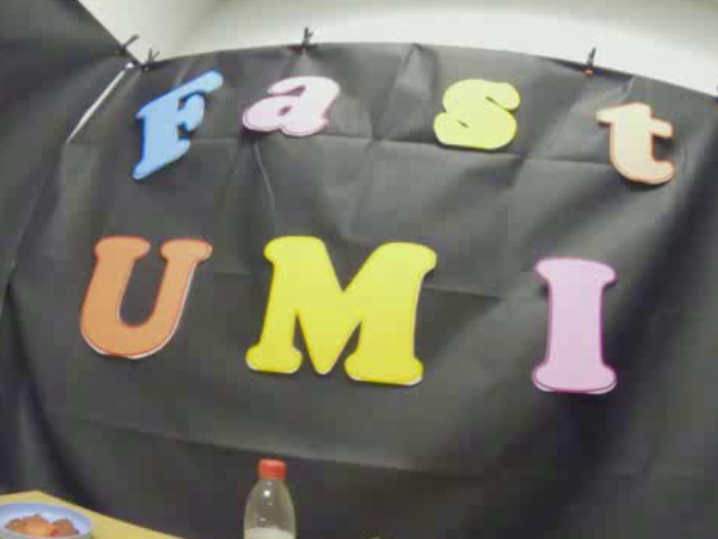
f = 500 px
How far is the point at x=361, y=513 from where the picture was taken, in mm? approximately 837 mm
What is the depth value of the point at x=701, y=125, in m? approximately 1.023 m
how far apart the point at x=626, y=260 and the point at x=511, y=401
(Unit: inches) approximately 16.8 in
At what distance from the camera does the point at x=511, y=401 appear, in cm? approximately 88.1 cm
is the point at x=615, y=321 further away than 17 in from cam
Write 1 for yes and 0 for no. 1
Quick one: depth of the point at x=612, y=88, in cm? approximately 113.1 cm
